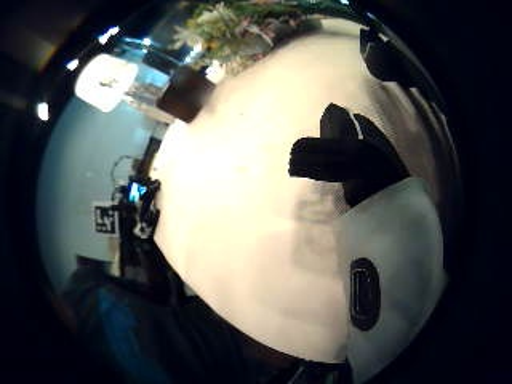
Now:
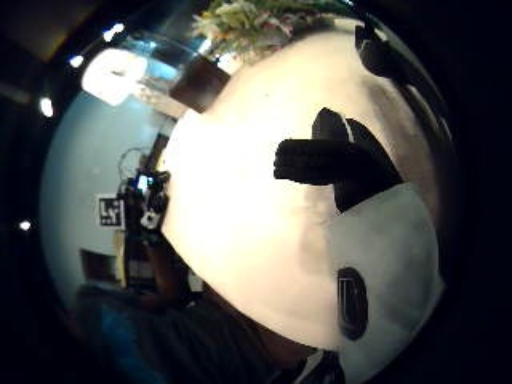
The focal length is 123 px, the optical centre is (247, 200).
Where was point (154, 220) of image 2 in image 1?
[146, 230]
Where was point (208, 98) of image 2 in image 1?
[195, 108]
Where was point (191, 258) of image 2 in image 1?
[183, 265]
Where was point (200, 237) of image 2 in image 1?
[190, 245]
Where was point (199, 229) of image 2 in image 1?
[188, 238]
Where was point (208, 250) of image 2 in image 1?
[197, 257]
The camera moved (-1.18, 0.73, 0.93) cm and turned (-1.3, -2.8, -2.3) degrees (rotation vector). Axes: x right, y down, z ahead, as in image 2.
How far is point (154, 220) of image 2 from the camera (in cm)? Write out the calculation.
In image 1: (146, 230)
Lens distortion: too large to triangulate
Depth by eye ≈ 23.7 cm
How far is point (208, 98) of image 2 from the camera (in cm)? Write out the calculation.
In image 1: (195, 108)
Lens distortion: too large to triangulate
Depth by eye ≈ 20.7 cm
